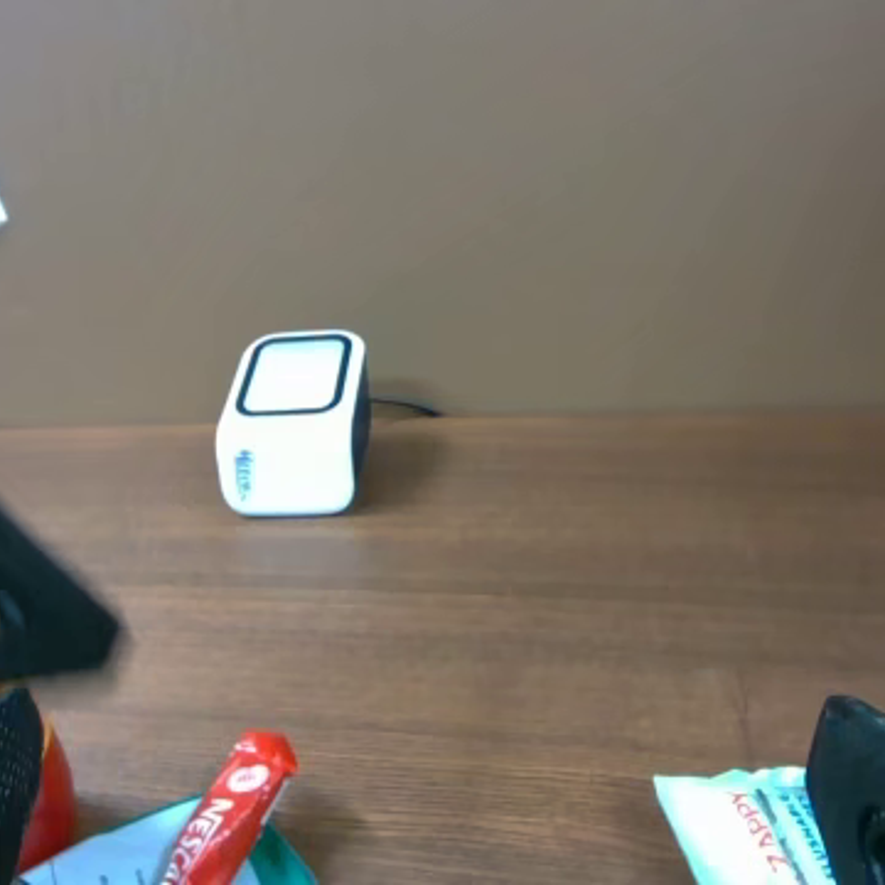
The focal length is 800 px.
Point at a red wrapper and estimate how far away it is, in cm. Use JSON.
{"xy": [217, 839], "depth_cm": 26.8}
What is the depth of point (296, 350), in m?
0.563
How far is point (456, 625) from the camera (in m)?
0.409
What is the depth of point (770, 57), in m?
0.500
